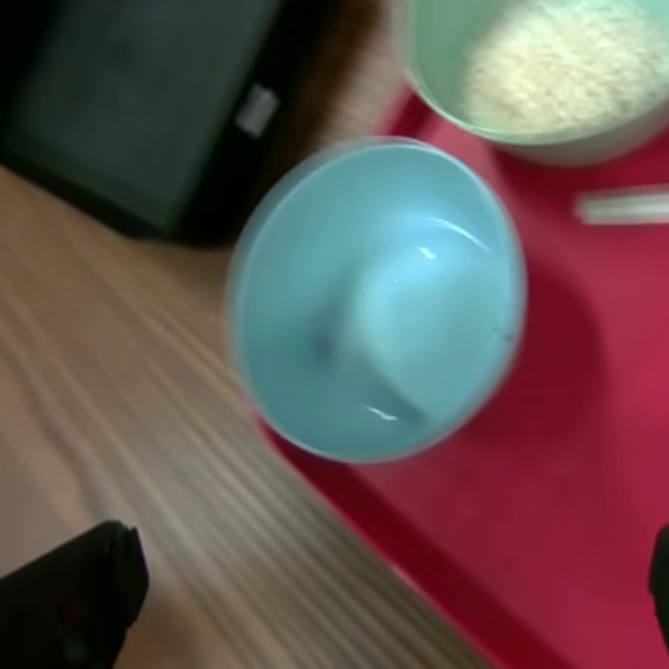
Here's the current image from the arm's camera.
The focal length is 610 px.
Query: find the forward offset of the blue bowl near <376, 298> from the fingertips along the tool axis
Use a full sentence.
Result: The remaining forward travel before the fingers are even with the blue bowl near <376, 298> is 18.0 centimetres.
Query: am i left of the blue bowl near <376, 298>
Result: No
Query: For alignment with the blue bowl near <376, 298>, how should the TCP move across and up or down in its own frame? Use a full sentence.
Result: To center the blue bowl near <376, 298> on the tool axis, the gripper moves 1.1 centimetres left and 2.7 centimetres down.
